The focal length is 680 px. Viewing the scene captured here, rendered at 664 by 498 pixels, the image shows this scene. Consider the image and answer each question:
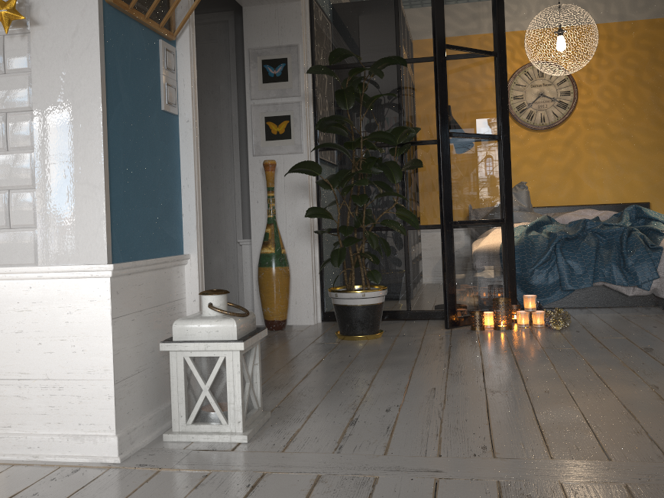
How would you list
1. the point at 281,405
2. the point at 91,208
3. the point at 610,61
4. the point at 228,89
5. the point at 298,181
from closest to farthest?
the point at 91,208, the point at 281,405, the point at 298,181, the point at 228,89, the point at 610,61

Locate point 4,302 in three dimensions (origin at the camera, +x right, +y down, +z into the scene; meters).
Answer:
(-1.02, 0.17, 2.13)

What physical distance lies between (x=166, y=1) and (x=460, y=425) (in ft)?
6.06

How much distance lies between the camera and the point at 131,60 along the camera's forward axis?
7.26 feet

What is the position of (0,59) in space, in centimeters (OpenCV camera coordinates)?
(-103, -59, 207)

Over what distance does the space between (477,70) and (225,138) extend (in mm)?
1938

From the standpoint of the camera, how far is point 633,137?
22.4ft

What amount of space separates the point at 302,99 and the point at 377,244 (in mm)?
1274

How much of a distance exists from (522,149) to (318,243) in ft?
10.7

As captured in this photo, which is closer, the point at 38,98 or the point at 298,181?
the point at 38,98

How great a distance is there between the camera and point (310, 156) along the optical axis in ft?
15.4

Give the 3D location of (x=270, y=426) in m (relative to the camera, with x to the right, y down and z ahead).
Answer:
(-0.21, 0.61, 2.36)

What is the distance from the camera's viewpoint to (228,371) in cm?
222

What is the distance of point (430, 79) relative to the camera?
4.58m

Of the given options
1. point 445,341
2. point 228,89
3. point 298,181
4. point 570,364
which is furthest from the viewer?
point 228,89

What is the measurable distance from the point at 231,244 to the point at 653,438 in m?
3.56

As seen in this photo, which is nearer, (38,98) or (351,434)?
(38,98)

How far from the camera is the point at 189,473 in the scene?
76.8 inches

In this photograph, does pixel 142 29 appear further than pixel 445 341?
No

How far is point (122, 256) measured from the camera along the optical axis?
2.14 m

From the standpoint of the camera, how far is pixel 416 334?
4.13m

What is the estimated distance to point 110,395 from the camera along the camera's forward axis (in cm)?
207

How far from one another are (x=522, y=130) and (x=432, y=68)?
278 centimetres
